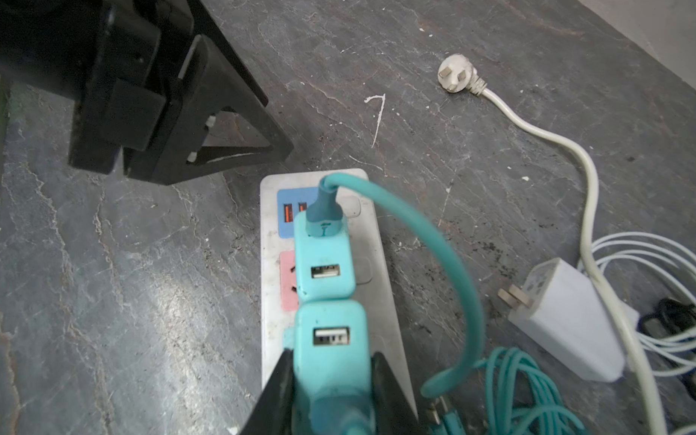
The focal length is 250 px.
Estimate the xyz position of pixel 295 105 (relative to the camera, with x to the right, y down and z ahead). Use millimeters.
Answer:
(-53, -104, 248)

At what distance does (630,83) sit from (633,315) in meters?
0.301

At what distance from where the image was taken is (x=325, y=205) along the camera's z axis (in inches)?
3.73

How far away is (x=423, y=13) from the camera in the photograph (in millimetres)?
340

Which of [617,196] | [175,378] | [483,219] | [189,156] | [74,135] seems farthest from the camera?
[617,196]

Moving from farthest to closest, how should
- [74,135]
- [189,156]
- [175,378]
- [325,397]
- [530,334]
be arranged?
1. [530,334]
2. [175,378]
3. [189,156]
4. [74,135]
5. [325,397]

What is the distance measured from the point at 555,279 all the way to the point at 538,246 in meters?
0.051

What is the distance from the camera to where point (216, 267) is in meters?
0.176

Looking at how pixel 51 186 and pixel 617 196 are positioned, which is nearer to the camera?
pixel 51 186

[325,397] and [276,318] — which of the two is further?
[276,318]

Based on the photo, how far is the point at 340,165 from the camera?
8.86 inches

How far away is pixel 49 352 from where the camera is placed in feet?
0.472

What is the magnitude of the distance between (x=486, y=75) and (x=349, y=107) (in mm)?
170

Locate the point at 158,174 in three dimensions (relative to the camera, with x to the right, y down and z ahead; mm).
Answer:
(-93, -20, 120)

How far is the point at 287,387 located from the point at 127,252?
0.564 ft

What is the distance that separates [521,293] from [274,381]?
0.175m

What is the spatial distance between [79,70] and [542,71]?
41.5 cm

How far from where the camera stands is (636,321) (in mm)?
166

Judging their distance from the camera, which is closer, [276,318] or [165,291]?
[276,318]

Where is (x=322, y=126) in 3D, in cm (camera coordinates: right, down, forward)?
(-2.6, -8.1, 24.1)

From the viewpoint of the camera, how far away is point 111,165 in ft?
0.339

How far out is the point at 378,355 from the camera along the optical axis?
90 mm

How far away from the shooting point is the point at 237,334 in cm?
16.0
